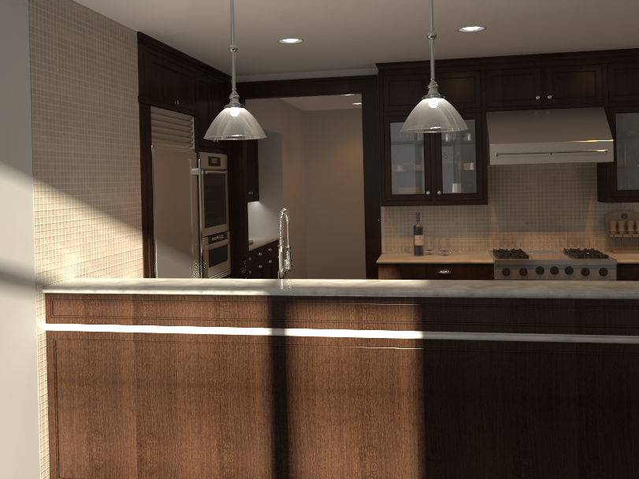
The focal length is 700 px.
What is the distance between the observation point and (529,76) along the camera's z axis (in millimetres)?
5823

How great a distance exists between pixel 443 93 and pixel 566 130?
104cm

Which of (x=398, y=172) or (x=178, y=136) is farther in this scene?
(x=398, y=172)

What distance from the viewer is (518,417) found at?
10.2ft

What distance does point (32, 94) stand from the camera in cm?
327

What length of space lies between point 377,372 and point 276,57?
3.22 m

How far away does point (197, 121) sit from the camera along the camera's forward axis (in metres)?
5.60

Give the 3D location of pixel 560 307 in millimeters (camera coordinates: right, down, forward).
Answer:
(1021, 285, 3031)

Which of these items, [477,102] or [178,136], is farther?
[477,102]

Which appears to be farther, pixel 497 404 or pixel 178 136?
pixel 178 136

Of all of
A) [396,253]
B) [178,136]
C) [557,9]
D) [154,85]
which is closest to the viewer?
[557,9]

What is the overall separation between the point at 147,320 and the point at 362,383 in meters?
1.05

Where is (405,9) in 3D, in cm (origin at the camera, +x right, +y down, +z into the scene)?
(51, -137, 409)

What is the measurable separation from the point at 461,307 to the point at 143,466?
1.69m

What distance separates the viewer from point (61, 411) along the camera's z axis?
3.46 metres

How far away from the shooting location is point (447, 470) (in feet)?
10.4

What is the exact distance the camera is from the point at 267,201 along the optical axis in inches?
339

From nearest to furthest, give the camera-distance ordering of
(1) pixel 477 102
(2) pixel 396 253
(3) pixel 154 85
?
(3) pixel 154 85 → (1) pixel 477 102 → (2) pixel 396 253

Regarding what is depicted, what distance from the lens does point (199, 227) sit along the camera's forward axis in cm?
558

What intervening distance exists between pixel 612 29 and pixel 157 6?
10.4 feet

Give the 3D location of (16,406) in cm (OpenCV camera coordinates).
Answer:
(-139, 76, 321)

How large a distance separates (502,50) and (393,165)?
1.31 metres

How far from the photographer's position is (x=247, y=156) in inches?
319
